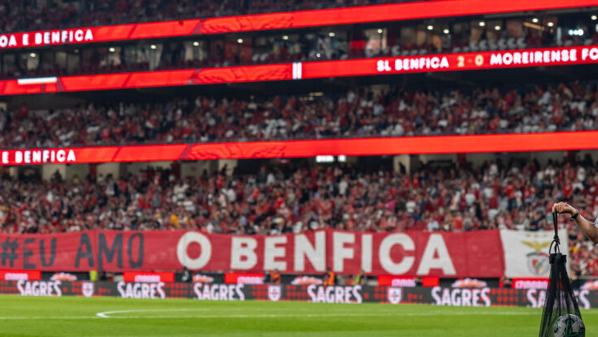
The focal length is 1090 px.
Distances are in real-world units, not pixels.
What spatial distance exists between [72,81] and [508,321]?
40.4 meters

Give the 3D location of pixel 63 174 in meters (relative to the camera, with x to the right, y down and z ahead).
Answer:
(-13.70, 0.34, 63.55)

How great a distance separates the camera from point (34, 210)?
57.8 meters

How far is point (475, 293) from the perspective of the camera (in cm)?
3744

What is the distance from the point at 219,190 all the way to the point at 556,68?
1780cm

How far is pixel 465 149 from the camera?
169 ft

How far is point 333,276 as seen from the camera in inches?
1645

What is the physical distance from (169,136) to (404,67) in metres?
13.8

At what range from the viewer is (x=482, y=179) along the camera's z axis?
50.6m

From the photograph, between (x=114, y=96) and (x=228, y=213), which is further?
(x=114, y=96)

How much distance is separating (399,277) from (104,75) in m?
26.5

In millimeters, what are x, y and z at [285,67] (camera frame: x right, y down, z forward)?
(-699, -5222, 56517)

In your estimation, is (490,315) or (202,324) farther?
(490,315)

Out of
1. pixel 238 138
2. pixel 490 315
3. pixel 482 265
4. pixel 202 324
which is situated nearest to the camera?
pixel 202 324

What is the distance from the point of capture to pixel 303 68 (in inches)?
2208

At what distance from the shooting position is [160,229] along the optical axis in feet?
170

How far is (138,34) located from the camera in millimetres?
60306

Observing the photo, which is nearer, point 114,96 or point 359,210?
point 359,210

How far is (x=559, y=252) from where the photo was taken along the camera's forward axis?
32.5 ft

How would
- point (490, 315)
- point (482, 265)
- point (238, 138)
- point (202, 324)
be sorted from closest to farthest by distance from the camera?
point (202, 324), point (490, 315), point (482, 265), point (238, 138)

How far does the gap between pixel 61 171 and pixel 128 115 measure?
5.17 meters

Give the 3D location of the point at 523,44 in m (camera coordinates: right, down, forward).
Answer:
(10.71, -5.91, 51.92)

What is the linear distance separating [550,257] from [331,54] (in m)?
47.2
